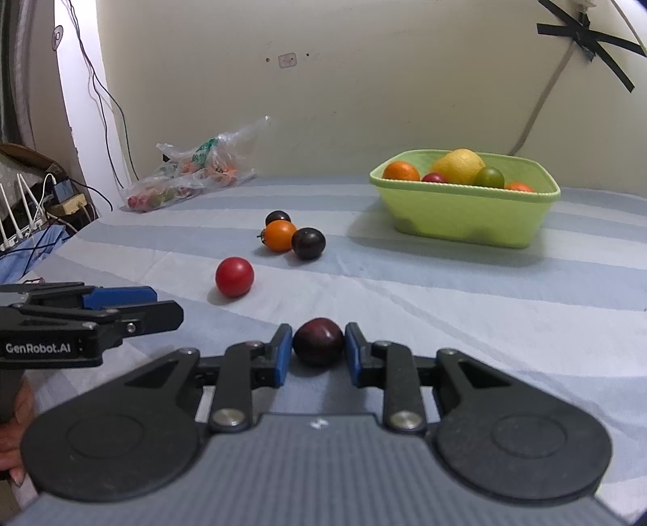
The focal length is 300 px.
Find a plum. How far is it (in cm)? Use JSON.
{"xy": [318, 341], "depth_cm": 13.7}
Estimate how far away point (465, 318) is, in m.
0.165
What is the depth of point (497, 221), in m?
0.206
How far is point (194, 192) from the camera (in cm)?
52.2
